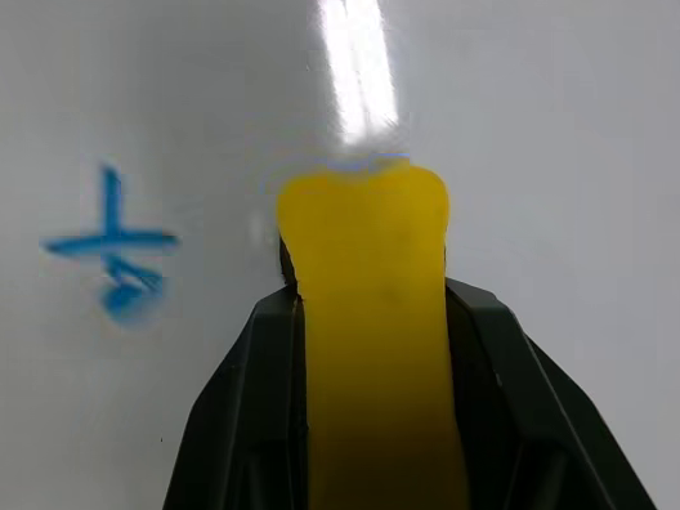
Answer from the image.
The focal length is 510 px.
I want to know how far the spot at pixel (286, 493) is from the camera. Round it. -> around 6 cm
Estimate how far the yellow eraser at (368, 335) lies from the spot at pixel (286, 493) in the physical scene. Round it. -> around 3 cm
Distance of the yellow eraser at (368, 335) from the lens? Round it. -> around 8 cm
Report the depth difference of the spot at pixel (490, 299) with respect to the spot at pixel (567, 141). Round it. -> around -3 cm
